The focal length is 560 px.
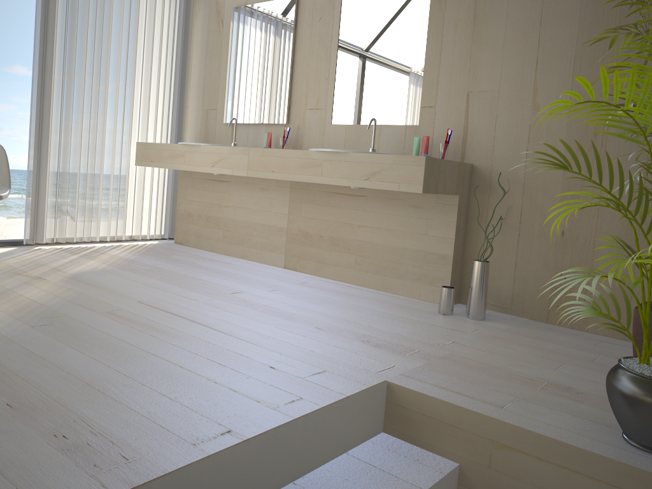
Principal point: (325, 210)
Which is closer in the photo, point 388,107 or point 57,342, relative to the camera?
point 57,342

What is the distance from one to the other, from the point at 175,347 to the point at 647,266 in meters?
2.08

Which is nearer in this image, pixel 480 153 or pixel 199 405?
pixel 199 405

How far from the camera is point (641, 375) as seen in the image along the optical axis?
56.4 inches

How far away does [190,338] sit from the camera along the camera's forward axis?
2.09 m

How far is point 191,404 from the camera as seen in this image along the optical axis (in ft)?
4.98

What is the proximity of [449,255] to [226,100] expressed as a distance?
7.23 feet

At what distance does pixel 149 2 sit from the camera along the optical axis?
4.25 m

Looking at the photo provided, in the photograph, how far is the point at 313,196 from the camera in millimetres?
3613

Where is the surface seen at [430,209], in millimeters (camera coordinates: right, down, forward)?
(574, -8, 3090)

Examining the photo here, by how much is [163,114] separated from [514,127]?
8.84ft

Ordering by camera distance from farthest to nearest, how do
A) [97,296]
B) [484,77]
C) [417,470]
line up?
[484,77]
[97,296]
[417,470]

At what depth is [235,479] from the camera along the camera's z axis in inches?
52.1

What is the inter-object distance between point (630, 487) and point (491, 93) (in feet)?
6.86

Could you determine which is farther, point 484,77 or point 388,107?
point 388,107

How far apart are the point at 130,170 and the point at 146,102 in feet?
1.74

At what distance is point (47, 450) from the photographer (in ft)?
4.01

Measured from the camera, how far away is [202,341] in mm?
2069

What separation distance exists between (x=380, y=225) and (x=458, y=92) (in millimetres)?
869

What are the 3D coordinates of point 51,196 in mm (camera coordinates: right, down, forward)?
(-1856, -96, 3809)

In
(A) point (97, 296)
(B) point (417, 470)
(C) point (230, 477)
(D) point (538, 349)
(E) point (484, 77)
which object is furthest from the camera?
(E) point (484, 77)

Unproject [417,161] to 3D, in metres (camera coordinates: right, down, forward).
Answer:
(0.44, -0.24, 2.69)

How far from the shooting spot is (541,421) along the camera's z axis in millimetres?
1600
